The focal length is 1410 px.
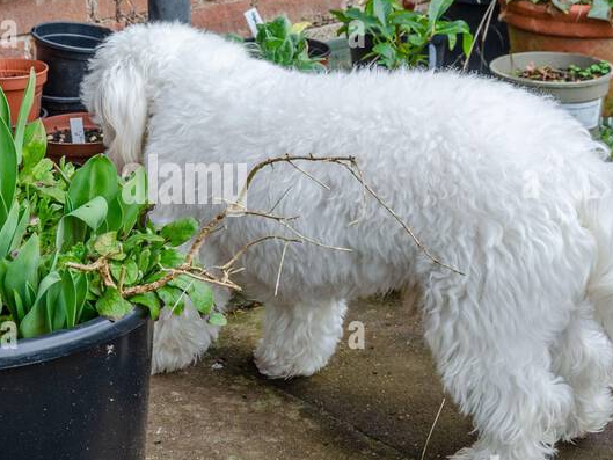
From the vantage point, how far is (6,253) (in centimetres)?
262

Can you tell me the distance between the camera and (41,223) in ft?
9.35

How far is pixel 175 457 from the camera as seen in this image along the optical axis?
3.44m

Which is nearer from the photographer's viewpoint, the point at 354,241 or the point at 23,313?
the point at 23,313

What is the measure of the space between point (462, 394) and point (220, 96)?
36.6 inches

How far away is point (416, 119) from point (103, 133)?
0.91 m

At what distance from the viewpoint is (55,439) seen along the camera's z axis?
102 inches

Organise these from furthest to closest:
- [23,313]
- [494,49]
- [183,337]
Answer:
1. [494,49]
2. [183,337]
3. [23,313]

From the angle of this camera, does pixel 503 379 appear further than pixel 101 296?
Yes

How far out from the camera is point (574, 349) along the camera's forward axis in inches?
134

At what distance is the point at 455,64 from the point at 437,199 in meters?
2.28

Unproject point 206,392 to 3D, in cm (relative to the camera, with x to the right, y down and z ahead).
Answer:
(-27, 44, 378)

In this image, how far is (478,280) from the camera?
3.15 metres

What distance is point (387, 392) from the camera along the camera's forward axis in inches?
150

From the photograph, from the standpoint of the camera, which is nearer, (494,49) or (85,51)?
(85,51)

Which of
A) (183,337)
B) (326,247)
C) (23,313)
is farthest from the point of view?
(183,337)

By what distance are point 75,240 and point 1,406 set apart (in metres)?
0.41

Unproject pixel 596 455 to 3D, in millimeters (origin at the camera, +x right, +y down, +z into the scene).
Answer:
(709, 556, 3540)

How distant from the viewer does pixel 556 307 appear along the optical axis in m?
3.20

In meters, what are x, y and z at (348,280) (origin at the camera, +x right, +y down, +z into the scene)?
(0.10, 0.12, 3.37)

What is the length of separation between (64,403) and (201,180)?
100cm

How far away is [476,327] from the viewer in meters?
3.19

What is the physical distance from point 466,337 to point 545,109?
0.56 meters
